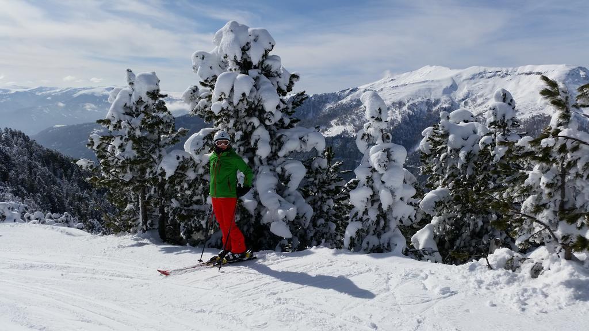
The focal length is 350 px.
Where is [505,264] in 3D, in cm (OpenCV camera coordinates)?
(353, 166, 593)

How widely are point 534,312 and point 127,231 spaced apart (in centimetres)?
1490

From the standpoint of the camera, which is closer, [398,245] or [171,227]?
[398,245]

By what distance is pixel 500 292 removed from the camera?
517 cm

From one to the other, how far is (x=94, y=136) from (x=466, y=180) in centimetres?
1486

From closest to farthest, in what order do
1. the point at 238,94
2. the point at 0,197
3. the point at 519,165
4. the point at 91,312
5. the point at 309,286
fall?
the point at 91,312
the point at 309,286
the point at 519,165
the point at 238,94
the point at 0,197

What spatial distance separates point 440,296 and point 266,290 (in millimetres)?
2687

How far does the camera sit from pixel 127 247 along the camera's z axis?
9711 millimetres

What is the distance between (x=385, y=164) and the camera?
9906 mm

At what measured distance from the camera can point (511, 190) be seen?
7.35 metres

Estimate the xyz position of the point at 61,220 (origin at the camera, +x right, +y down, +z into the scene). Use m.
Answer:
(-13.74, 3.24, 20.91)

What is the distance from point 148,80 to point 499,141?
11917 mm

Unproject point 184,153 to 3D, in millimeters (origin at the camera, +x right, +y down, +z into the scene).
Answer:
(-3606, -388, 11680)

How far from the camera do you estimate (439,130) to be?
1612 cm

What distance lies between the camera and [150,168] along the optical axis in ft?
44.0

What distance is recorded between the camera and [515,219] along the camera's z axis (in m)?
6.38

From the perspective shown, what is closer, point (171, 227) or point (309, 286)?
point (309, 286)

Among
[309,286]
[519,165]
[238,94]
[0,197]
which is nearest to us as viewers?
[309,286]

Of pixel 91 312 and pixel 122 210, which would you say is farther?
pixel 122 210

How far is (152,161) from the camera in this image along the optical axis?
13430 mm

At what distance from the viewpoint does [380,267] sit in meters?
6.66

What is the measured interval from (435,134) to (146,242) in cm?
1302

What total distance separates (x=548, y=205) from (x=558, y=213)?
88 centimetres
